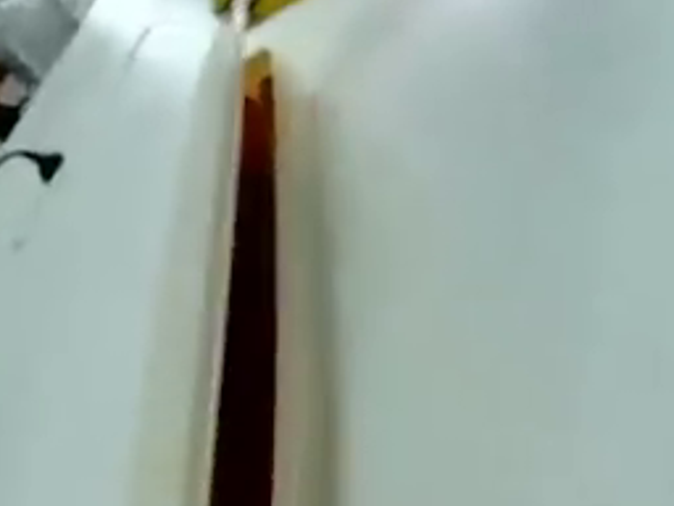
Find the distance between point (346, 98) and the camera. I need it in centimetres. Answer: Roughly 23.9 centimetres from the viewpoint.
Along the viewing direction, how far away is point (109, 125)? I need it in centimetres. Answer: Roughly 46.7 centimetres.
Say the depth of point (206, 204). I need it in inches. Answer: Around 6.6 inches.
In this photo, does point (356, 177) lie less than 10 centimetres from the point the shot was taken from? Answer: no
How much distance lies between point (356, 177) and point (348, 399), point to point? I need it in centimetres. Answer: They're about 8.6 centimetres apart.
